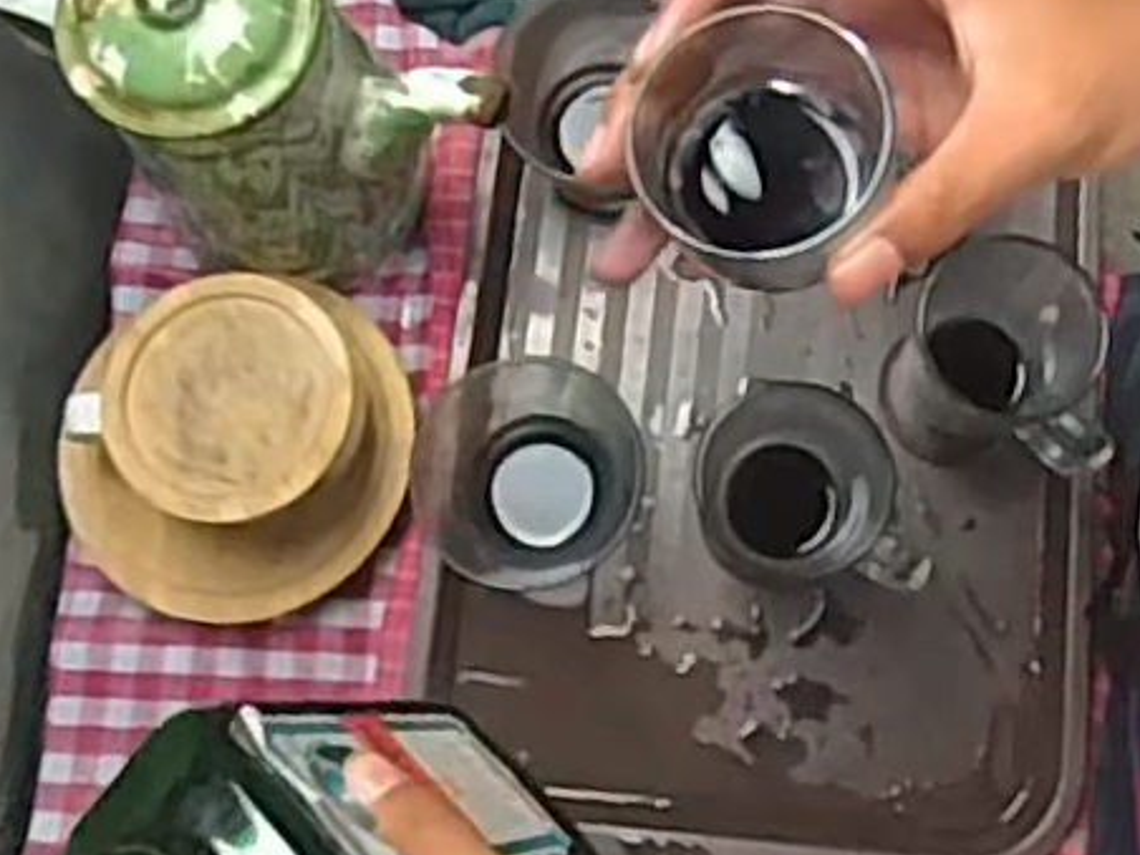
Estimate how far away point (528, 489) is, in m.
0.615
